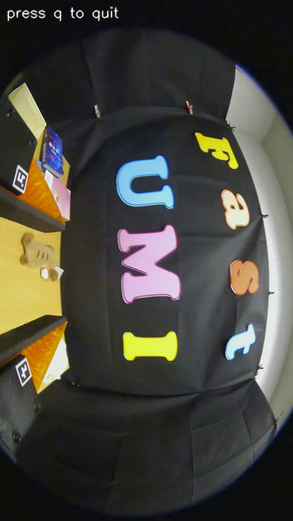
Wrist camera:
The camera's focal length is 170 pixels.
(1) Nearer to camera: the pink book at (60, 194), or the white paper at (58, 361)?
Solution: The white paper.
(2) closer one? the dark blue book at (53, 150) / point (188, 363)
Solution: The dark blue book at (53, 150).
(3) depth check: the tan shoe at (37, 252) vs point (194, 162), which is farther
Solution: Point (194, 162).
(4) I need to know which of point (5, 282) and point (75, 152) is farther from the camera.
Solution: Point (75, 152).
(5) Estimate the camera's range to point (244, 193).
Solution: Around 0.827 m.
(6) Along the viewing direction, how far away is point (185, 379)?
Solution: Around 0.777 m.
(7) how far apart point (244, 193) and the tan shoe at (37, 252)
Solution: Around 1.250 m.
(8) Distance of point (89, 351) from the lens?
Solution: Around 0.767 m.
